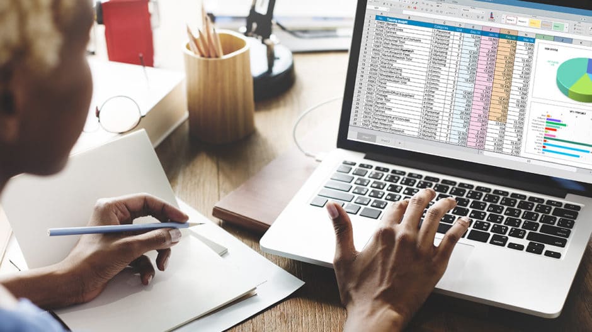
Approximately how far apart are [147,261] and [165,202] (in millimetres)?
88

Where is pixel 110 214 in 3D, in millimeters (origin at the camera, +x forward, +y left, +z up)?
(807, 256, -67)

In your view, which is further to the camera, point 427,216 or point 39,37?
point 427,216

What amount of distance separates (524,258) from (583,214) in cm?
15

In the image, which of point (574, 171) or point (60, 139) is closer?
point (60, 139)

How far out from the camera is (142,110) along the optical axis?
3.50ft

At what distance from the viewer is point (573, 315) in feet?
2.50

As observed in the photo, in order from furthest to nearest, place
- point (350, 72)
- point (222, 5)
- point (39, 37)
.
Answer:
point (222, 5) → point (350, 72) → point (39, 37)

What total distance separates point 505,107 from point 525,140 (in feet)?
0.19

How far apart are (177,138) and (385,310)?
2.00 feet

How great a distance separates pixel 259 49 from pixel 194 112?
29 cm

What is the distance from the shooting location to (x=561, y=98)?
2.81ft

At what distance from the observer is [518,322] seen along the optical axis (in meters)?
0.75

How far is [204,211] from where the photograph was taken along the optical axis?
3.17 feet

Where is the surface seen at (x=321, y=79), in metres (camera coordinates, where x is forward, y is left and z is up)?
(1.39, -0.06, 0.21)

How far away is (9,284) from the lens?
731 mm

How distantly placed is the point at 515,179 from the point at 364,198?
236 mm

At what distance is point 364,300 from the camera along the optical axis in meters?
0.73

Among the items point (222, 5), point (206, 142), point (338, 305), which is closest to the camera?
point (338, 305)

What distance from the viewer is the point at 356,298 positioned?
0.74 m

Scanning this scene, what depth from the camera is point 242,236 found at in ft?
2.99

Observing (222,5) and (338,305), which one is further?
(222,5)

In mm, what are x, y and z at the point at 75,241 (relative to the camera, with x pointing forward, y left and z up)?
(811, 305, -104)
